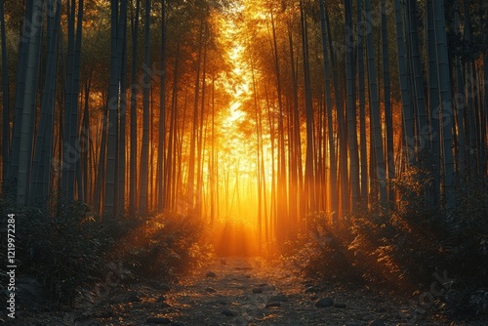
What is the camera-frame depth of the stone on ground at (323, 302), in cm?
618.4
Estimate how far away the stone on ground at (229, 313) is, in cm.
583.4
